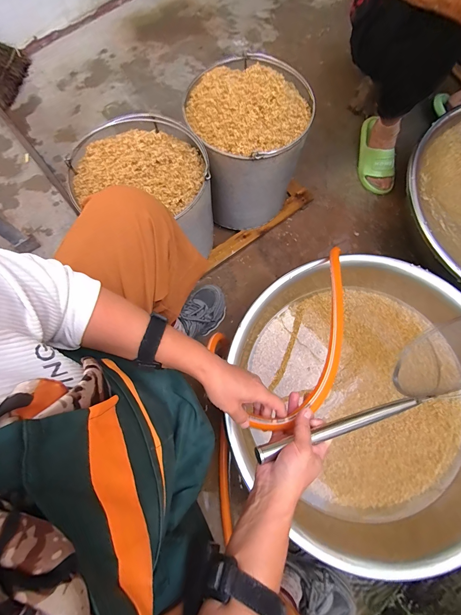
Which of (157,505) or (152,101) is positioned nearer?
(157,505)

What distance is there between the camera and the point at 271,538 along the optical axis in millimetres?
309

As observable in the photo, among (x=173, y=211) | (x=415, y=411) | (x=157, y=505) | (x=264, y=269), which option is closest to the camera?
(x=157, y=505)

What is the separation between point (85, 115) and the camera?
1058 millimetres

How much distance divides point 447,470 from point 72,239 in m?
0.925

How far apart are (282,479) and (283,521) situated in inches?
1.55

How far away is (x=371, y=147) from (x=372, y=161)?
4.2 cm

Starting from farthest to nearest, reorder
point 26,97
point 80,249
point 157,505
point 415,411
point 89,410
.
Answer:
point 26,97, point 415,411, point 80,249, point 157,505, point 89,410

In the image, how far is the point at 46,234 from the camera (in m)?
0.669

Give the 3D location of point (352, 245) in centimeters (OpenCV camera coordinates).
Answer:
(39.6, -20.3, 94.1)

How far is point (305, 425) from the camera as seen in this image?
1.236ft

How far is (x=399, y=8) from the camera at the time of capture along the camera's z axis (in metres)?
0.583

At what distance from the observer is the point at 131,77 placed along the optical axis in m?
1.093

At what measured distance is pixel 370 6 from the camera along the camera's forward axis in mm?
733

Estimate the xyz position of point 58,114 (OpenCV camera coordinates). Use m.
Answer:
(-0.627, -0.706, 1.044)

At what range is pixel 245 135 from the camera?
1.992ft

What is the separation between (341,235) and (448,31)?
493 mm

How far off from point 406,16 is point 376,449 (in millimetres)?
933

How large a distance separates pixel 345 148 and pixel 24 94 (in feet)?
3.876

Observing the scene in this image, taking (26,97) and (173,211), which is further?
(26,97)

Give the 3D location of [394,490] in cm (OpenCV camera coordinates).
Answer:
(39.4, 44.0, 69.7)

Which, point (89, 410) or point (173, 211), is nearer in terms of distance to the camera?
point (89, 410)

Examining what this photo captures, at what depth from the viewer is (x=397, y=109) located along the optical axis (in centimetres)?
75.7
